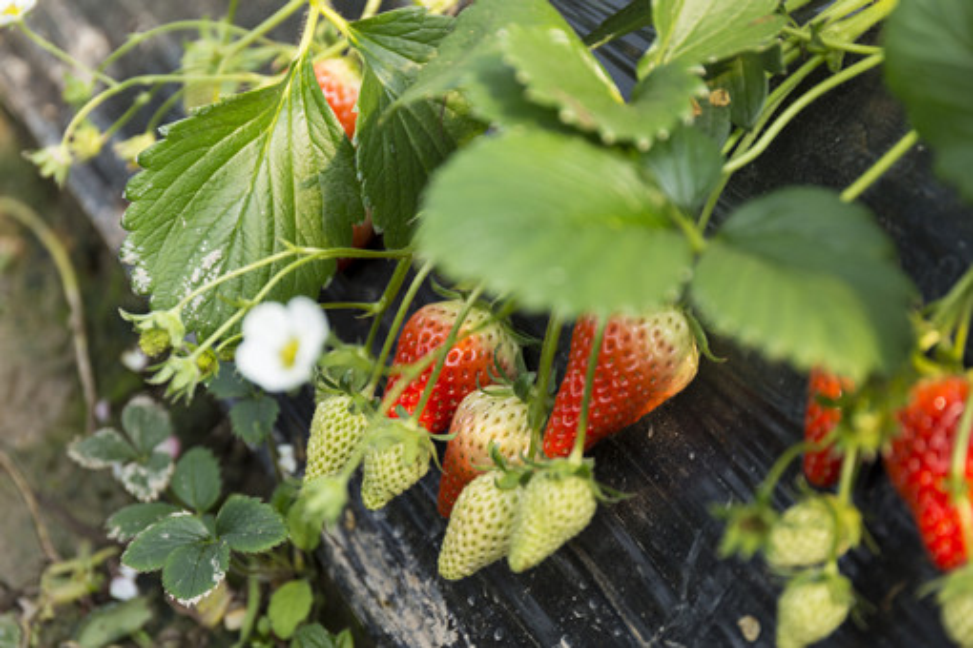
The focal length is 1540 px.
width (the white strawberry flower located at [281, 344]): 0.02 meters
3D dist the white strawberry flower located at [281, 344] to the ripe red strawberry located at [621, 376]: 0.08 meters
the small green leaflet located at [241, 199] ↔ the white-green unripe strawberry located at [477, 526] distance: 0.11 meters
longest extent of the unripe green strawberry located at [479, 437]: 0.03 meters
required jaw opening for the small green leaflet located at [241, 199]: 0.07 meters
